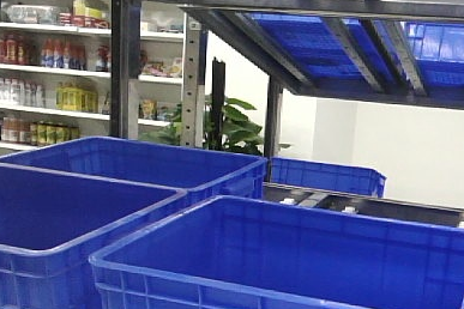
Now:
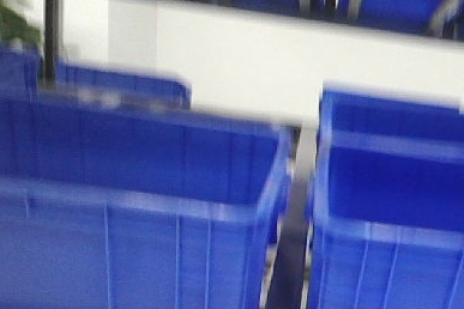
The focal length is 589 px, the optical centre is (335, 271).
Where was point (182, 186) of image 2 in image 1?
[381, 284]
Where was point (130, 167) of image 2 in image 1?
[336, 265]
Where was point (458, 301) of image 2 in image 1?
out of view
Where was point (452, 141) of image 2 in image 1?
out of view
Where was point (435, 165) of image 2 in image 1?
out of view
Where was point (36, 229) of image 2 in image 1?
out of view
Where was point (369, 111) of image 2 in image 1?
out of view
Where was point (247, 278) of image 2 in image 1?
out of view
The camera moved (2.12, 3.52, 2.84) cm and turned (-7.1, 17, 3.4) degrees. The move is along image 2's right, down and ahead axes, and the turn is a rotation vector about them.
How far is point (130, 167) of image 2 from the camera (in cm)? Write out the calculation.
Same point in image 1: (336, 265)
Lens distortion: small
Without the rotation = (336, 265) rotated by (7.1, -17, -3.4) degrees = (152, 194)
Disparity in y = 194 - 167 = 27 px
Pixels from centre = 194 - 271 = -77 px
Depth = (focal length * move down - pixels from centre * move ahead) / disparity = (589 * 3.52 - (-77) * 2.84) / 27 = (2073.28 - (-218.68)) / 27 = 2291.96 / 27 = 84.9 cm
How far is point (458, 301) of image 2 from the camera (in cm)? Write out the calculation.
Same point in image 1: out of view, so can't triangulate
Estimated depth ≈ 58.0 cm
